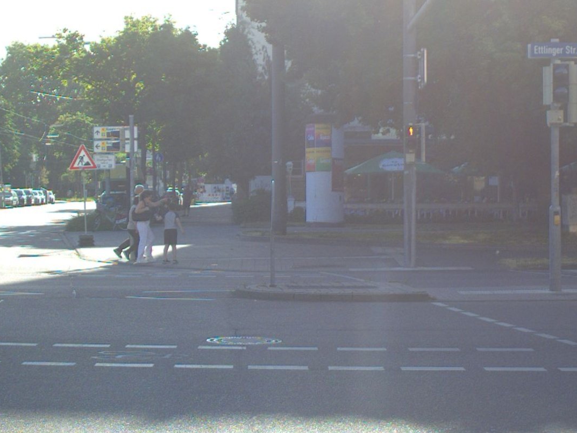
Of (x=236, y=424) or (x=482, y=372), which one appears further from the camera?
(x=482, y=372)

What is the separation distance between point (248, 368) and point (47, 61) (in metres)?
63.4

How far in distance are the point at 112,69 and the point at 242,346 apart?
58482mm

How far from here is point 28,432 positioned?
11938 mm

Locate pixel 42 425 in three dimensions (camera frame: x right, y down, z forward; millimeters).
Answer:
(-1645, 1393, 12314)

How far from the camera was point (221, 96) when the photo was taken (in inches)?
2981

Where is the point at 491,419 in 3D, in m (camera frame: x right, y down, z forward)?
(1.44, 1.43, 13.10)

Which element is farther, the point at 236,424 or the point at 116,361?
the point at 116,361

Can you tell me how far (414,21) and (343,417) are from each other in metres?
33.3

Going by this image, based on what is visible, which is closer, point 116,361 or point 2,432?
point 2,432

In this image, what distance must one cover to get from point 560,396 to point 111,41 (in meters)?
64.5

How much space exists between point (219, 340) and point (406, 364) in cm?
284

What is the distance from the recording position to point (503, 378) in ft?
52.0

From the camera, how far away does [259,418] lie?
508 inches

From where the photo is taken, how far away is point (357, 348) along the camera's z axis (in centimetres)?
1834

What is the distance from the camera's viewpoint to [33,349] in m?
17.7

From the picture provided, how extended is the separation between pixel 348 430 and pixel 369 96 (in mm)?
33779

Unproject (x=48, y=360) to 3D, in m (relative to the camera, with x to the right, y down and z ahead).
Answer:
(-2.18, 1.30, 16.64)

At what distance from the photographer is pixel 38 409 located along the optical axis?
1326 centimetres

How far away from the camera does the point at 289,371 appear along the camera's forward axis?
53.3 feet

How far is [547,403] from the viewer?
46.4 ft
